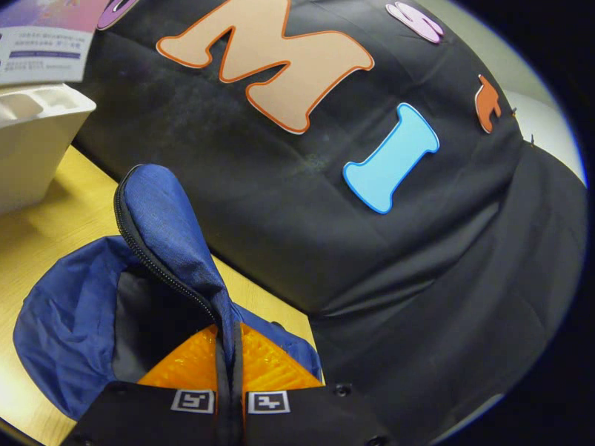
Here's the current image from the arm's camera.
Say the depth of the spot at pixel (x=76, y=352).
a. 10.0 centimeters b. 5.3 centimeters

a. 10.0 centimeters

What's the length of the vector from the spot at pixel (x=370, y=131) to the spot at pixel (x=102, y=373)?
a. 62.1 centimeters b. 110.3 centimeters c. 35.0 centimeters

a. 62.1 centimeters

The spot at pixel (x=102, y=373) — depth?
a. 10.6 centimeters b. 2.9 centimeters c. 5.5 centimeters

a. 10.6 centimeters

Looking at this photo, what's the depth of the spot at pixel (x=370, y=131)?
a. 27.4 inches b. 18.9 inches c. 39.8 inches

b. 18.9 inches

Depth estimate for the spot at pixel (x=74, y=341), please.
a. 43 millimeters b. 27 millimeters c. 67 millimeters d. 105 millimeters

d. 105 millimeters

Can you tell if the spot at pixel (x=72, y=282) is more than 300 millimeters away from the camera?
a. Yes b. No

b. No

